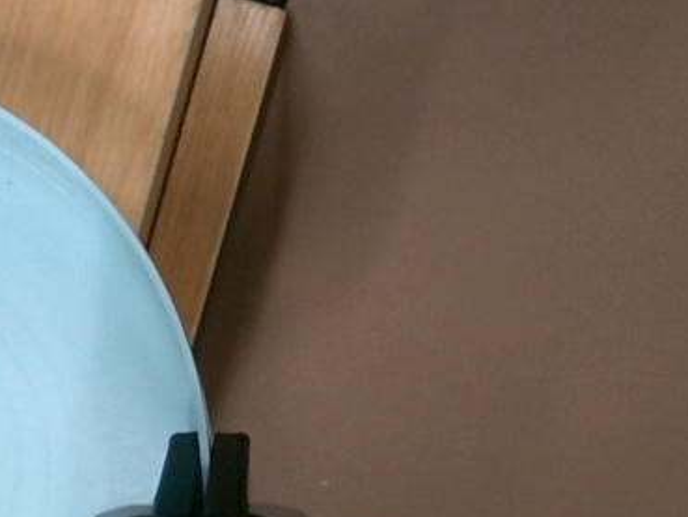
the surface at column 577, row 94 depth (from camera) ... 0.324 m.
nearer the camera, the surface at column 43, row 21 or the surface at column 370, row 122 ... The surface at column 43, row 21.
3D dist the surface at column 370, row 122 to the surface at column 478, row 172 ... 0.053 m.
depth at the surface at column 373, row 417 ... 0.344 m.
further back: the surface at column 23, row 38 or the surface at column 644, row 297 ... The surface at column 644, row 297.
